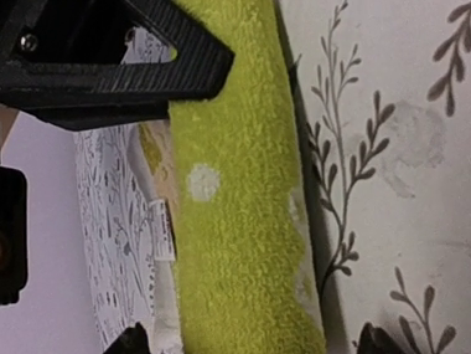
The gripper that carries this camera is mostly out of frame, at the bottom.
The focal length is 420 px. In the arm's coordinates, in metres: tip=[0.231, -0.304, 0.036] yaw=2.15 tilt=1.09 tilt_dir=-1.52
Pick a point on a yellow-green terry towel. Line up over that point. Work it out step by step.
Yellow-green terry towel: at (246, 285)
Where the gripper would land: (253, 347)
Gap right in the image ≈ -0.003 m
Gap up in the image ≈ 0.016 m
Image right, in the arm's axes = (cos(yaw), sin(yaw)) = (cos(2.15), sin(2.15)) = (-0.547, 0.837)
Image up, in the arm's axes = (-sin(yaw), cos(yaw)) = (-0.837, -0.547)
Move = gap right * image right + gap up * image up = -0.003 * (-0.547, 0.837) + 0.016 * (-0.837, -0.547) = (-0.012, -0.011) m
Target = tip + move = (0.231, -0.304) + (-0.012, -0.011) = (0.219, -0.315) m
Length of the move = sqrt((-0.012)^2 + (-0.011)^2) = 0.016 m
Lined up to begin with (within 0.02 m)? 0.016 < 0.02, so yes
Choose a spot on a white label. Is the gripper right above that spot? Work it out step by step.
White label: at (160, 216)
Where the gripper would land: (253, 347)
Gap right in the image ≈ -0.159 m
Gap up in the image ≈ 0.006 m
Image right, in the arm's axes = (cos(yaw), sin(yaw)) = (cos(2.15), sin(2.15)) = (-0.547, 0.837)
Image up, in the arm's axes = (-sin(yaw), cos(yaw)) = (-0.837, -0.547)
Move = gap right * image right + gap up * image up = -0.159 * (-0.547, 0.837) + 0.006 * (-0.837, -0.547) = (0.082, -0.136) m
Target = tip + move = (0.231, -0.304) + (0.082, -0.136) = (0.313, -0.440) m
Length of the move = sqrt(0.082^2 + (-0.136)^2) = 0.159 m
Lined up (within 0.02 m)? 0.159 >= 0.02, so no
